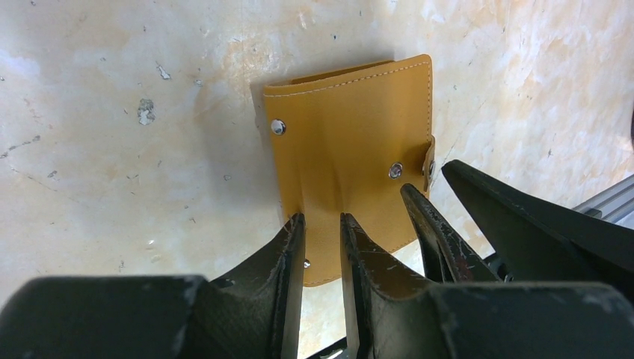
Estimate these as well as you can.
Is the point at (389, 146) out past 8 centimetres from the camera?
Yes
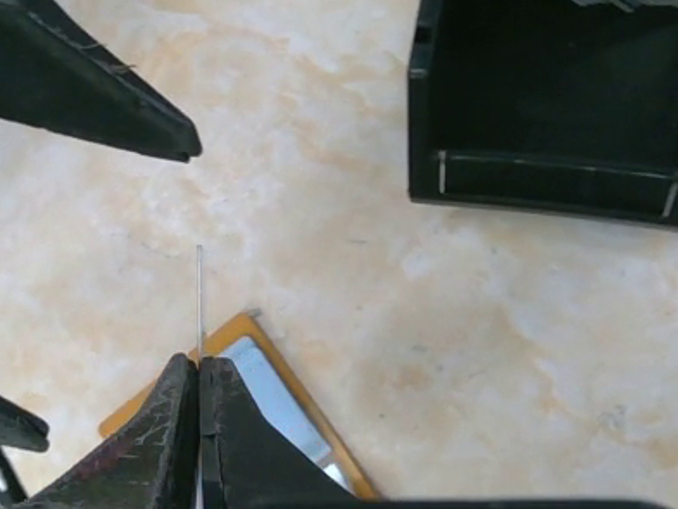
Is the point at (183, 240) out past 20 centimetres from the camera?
Yes
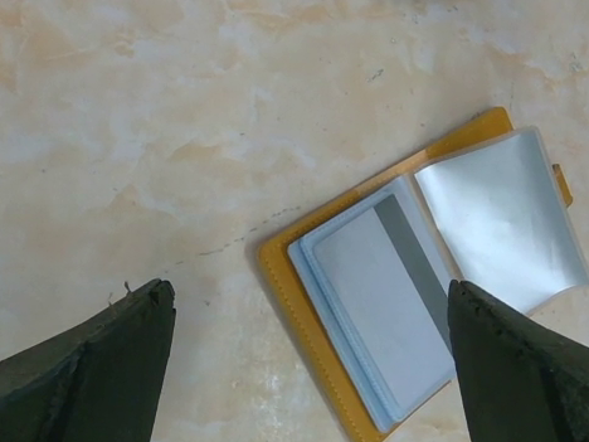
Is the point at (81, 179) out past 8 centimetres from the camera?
Yes
